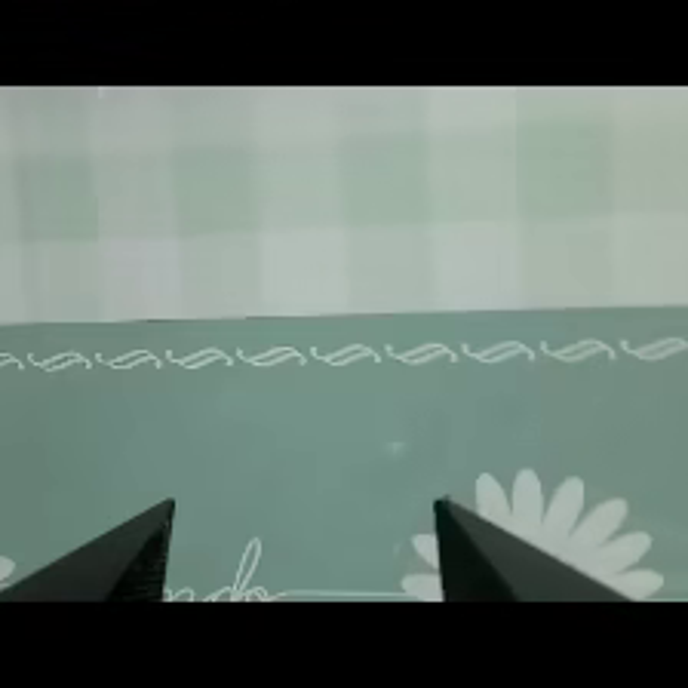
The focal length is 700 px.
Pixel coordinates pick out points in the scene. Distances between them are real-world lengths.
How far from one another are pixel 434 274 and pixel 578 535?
140mm

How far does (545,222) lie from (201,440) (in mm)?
194

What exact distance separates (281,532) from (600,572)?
15.2 centimetres

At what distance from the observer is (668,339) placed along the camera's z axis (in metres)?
0.320

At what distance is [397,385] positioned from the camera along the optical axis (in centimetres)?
33.8

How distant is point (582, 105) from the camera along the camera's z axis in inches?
12.41

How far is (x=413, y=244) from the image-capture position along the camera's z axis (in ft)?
1.086

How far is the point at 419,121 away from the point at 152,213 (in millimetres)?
134

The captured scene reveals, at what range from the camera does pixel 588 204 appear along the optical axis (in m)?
0.319

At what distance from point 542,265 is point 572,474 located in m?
0.099

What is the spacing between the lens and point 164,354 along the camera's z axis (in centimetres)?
35.1

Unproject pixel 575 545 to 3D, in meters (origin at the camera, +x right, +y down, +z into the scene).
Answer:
(0.130, 0.077, 0.332)

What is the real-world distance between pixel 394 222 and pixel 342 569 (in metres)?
0.170

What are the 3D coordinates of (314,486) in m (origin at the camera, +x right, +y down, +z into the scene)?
(0.008, 0.051, 0.346)

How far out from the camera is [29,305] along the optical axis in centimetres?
35.7

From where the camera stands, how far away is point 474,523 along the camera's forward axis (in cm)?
17.5

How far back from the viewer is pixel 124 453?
35.8cm

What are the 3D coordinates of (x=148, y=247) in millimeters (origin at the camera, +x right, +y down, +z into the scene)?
(-74, -67, 347)
